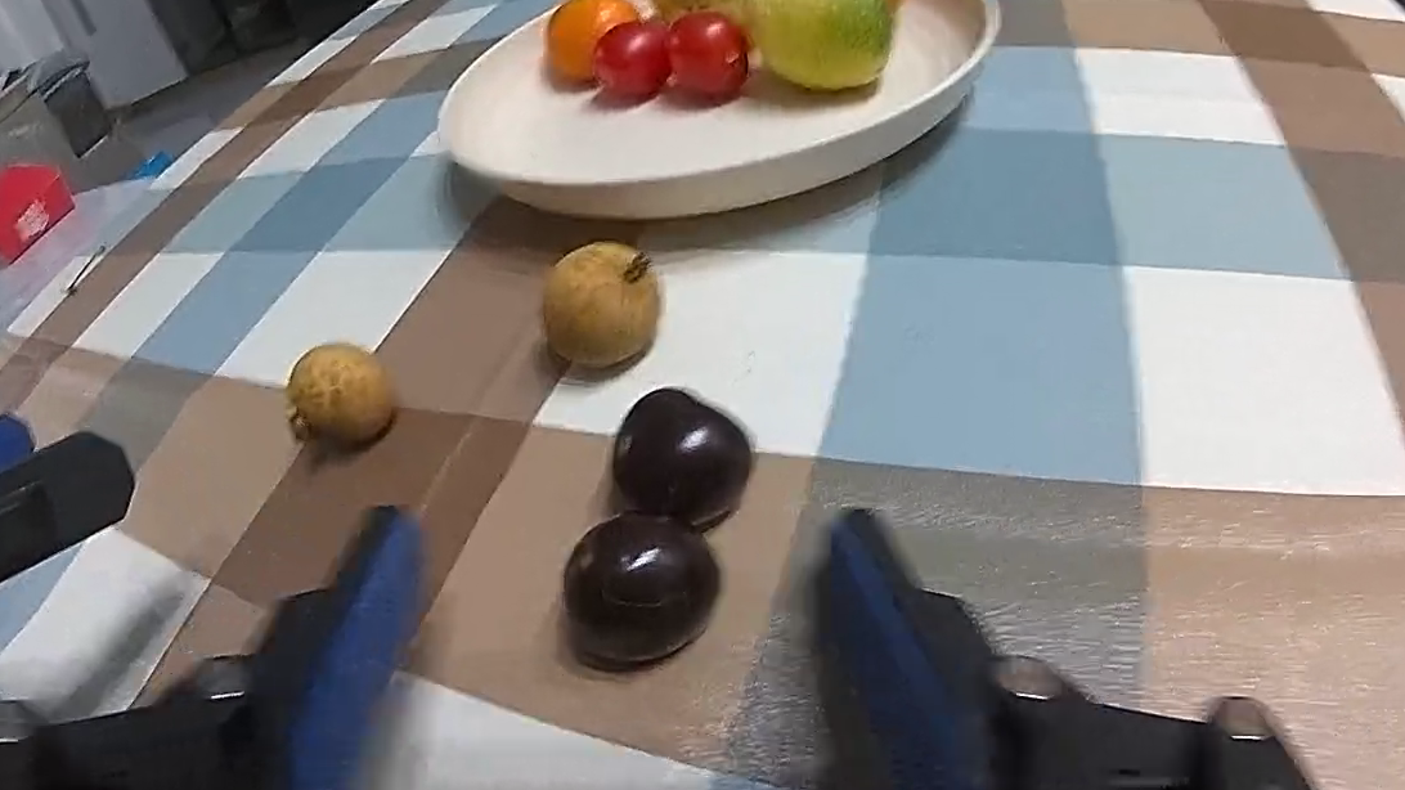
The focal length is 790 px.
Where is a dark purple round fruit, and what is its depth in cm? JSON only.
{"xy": [637, 579], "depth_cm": 12.0}
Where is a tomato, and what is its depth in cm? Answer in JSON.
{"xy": [709, 52], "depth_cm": 25.5}
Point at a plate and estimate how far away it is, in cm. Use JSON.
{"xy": [566, 149], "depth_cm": 27.4}
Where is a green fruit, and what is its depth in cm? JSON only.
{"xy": [824, 22], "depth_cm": 22.6}
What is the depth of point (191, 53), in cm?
265.7
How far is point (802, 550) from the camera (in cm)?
13.8
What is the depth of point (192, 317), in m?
0.28
